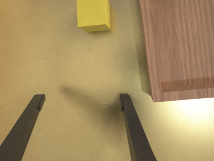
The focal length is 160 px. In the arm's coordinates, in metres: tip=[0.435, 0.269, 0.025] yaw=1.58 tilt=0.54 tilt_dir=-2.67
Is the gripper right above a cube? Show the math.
Cube: pixel (93, 12)
Going straight down, the gripper lands at: (86, 93)
Error right in the picture ≈ 0.013 m
Error up in the picture ≈ 0.067 m
Picture right, in the arm's axes = (cos(yaw), sin(yaw)) = (cos(1.58), sin(1.58)) = (-0.009, 1.000)
Picture up, in the arm's axes = (-sin(yaw), cos(yaw)) = (-1.000, -0.009)
Move = error right × picture right + error up × picture up = 0.013 × (-0.009, 1.000) + 0.067 × (-1.000, -0.009) = (-0.067, 0.012) m
New position = tip + move = (0.435, 0.269) + (-0.067, 0.012) = (0.368, 0.281) m
Distance to move = √((-0.067)² + 0.012²) = 0.068 m
Lined up (within 0.02 m)? 0.068 ≥ 0.02, so no
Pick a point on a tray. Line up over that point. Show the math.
Tray: pixel (178, 41)
Going straight down, the gripper lands at: (86, 93)
Error right in the picture ≈ 0.078 m
Error up in the picture ≈ 0.046 m
Picture right, in the arm's axes = (cos(yaw), sin(yaw)) = (cos(1.58), sin(1.58)) = (-0.009, 1.000)
Picture up, in the arm's axes = (-sin(yaw), cos(yaw)) = (-1.000, -0.009)
Move = error right × picture right + error up × picture up = 0.078 × (-0.009, 1.000) + 0.046 × (-1.000, -0.009) = (-0.047, 0.078) m
New position = tip + move = (0.435, 0.269) + (-0.047, 0.078) = (0.388, 0.347) m
Distance to move = √((-0.047)² + 0.078²) = 0.091 m
Lined up to begin with (within 0.02 m)? 0.091 ≥ 0.02, so no
